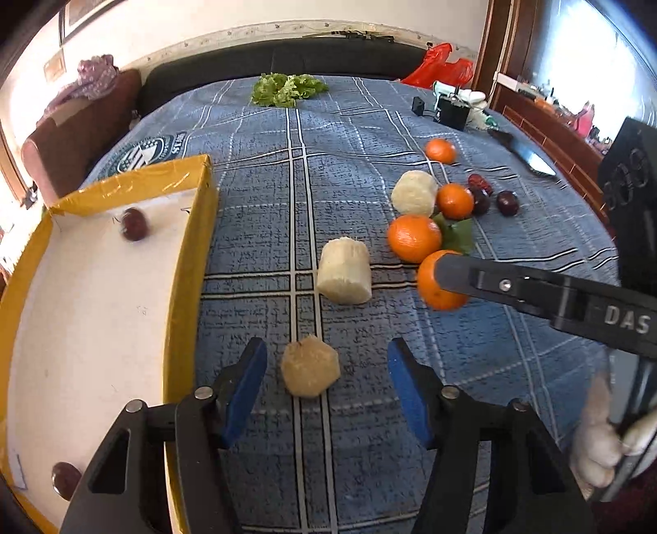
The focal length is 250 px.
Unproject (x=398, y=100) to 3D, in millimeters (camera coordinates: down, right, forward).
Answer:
(-352, 143, 403)

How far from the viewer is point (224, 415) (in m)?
0.07

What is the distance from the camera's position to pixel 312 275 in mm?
164

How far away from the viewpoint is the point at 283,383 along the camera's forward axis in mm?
124

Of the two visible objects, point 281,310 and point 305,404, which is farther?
point 281,310

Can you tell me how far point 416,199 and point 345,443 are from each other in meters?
0.18

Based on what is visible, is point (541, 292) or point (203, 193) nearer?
point (541, 292)

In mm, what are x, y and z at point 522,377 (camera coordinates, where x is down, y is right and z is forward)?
(68, 132, 122)

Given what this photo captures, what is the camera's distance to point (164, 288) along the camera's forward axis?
0.15 metres

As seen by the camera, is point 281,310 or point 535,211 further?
point 535,211

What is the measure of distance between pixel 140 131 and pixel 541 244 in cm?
62.8

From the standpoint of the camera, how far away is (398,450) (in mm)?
103

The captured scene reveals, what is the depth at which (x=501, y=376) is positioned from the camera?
0.12 meters

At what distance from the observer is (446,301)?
0.13 metres

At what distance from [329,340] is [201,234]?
10.5 centimetres

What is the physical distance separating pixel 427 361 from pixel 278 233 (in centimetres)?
13.4

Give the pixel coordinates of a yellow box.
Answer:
(193,263)

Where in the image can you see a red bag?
(441,65)

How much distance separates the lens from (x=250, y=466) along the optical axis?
0.10 m

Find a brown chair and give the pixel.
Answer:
(78, 135)

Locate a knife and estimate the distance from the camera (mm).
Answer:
(525, 154), 310 mm
